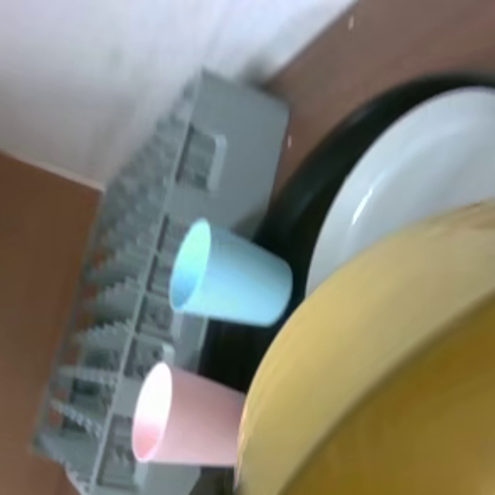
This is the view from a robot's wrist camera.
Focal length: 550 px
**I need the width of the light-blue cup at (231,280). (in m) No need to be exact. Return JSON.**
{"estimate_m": 0.07}

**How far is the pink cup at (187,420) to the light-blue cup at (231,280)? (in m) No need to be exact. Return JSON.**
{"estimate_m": 0.11}

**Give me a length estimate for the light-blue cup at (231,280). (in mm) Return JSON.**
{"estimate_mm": 104}

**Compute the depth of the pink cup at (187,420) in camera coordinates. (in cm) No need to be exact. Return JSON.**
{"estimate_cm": 40}

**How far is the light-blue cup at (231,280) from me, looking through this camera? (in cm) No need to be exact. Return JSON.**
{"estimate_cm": 42}

